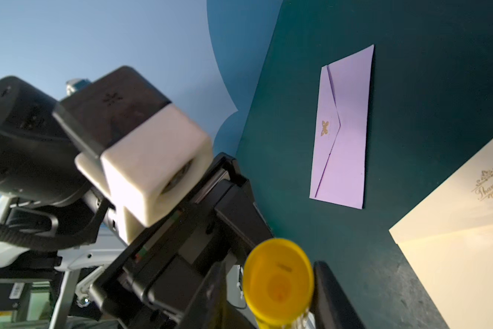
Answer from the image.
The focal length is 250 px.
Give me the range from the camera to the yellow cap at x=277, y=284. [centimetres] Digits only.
9.0

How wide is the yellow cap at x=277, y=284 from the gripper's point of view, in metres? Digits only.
0.025

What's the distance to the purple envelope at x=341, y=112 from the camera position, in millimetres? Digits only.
394

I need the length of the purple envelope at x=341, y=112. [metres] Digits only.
0.218

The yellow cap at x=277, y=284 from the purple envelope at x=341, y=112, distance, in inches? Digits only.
13.3

